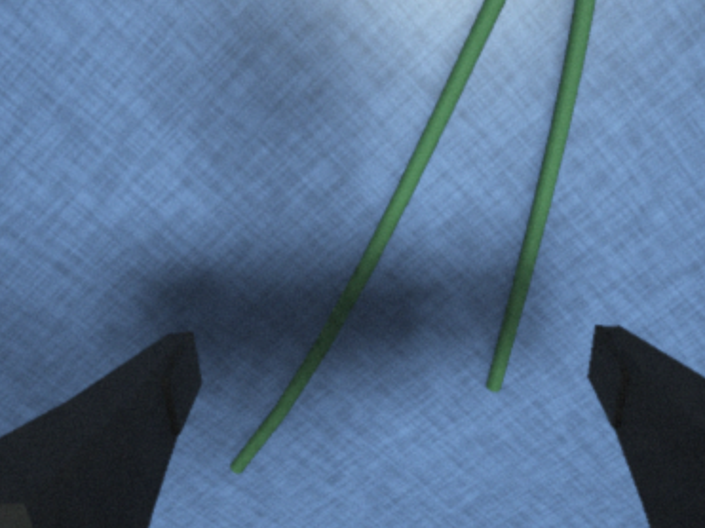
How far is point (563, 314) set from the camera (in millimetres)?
238

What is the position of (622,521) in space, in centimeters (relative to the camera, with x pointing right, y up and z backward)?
(12.6, -12.0, -28.7)

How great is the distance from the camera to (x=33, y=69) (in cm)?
20.3

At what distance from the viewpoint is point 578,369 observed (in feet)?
0.82

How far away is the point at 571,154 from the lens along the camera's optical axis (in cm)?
21.0

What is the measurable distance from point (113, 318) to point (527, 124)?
170 millimetres

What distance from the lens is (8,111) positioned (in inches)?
8.24

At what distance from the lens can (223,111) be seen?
0.679 ft

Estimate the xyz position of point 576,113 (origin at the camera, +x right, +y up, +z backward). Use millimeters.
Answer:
(76, 51, -203)

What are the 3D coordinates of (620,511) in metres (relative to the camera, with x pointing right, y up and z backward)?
(0.124, -0.115, -0.284)

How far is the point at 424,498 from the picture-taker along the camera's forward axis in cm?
28.3

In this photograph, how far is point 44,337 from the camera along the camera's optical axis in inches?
9.80

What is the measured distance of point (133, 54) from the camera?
200 millimetres
